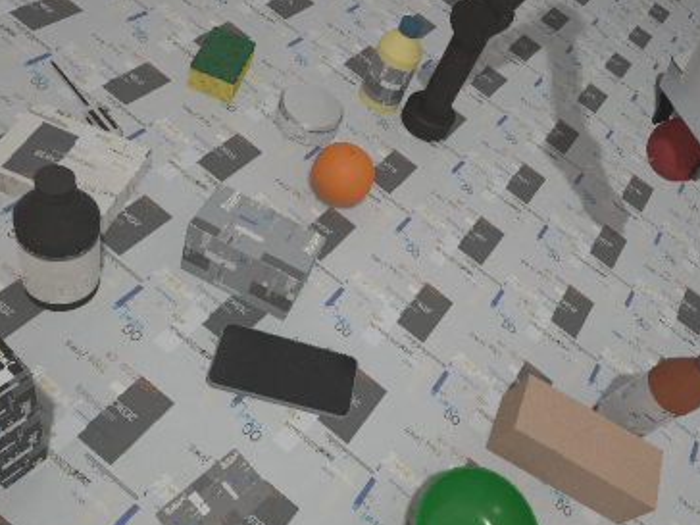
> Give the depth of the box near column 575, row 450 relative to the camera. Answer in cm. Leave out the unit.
65.7
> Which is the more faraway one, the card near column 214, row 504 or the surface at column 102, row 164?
surface at column 102, row 164
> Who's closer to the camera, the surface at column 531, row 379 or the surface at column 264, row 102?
surface at column 531, row 379
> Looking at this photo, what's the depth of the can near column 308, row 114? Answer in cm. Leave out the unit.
84.7
